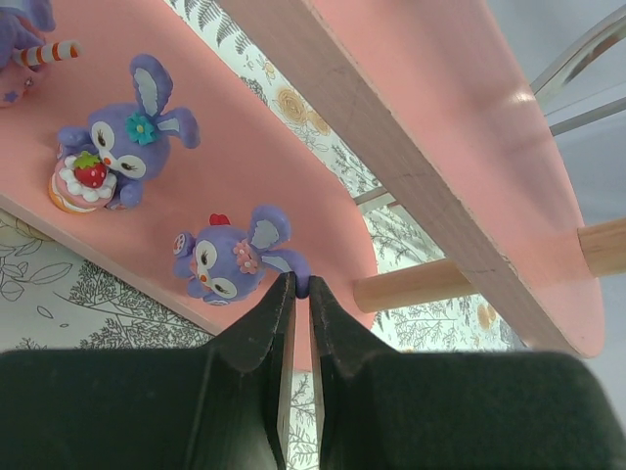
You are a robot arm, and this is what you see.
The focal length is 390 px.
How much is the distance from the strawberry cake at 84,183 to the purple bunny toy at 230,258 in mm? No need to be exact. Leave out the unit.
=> 76
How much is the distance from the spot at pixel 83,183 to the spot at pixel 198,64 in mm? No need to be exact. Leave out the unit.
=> 143
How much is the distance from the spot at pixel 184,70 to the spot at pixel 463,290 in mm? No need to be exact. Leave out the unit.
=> 245
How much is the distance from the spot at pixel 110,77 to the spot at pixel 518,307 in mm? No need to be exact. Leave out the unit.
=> 238
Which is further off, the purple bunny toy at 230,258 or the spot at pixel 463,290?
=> spot at pixel 463,290
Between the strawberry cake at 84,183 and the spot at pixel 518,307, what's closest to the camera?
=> spot at pixel 518,307
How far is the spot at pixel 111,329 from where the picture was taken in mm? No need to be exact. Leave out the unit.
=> 212
